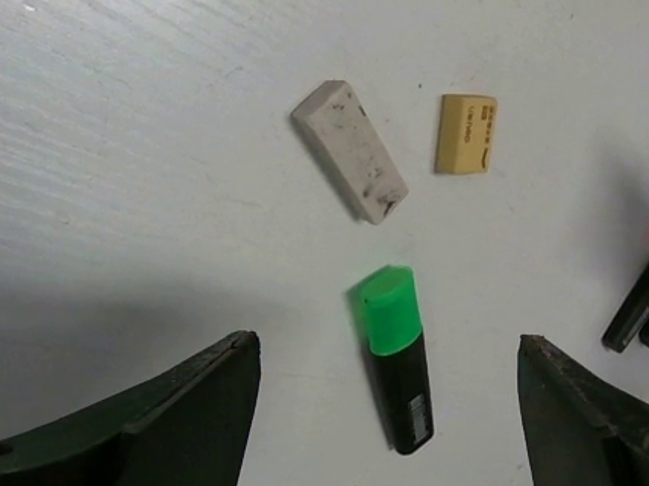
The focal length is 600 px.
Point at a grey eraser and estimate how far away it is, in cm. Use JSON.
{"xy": [332, 121], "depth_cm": 20.3}
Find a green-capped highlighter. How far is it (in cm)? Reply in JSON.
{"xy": [390, 303], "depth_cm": 24.7}
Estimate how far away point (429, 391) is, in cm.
29.5
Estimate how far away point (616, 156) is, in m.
0.35
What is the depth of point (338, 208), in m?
0.23
